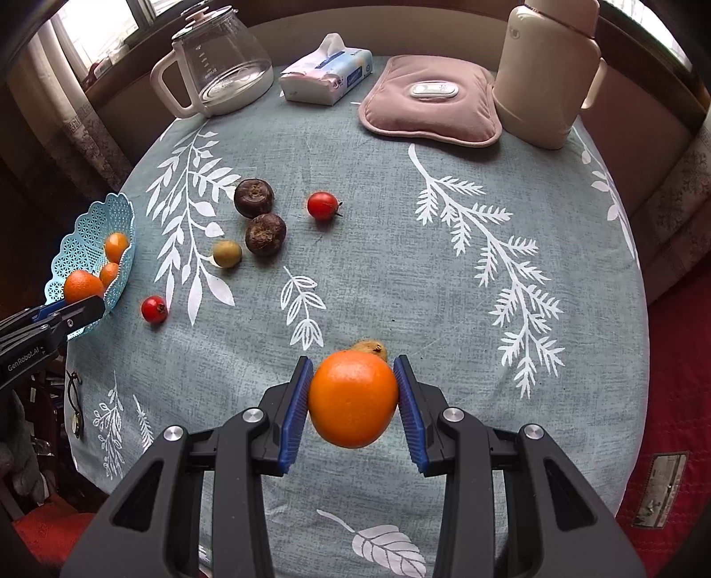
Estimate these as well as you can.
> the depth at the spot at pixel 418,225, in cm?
23.4 cm
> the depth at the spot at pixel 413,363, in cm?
19.8 cm
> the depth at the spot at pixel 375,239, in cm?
23.6 cm
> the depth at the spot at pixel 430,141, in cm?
26.5 cm
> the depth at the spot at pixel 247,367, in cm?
21.3 cm
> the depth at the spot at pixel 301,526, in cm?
15.8 cm
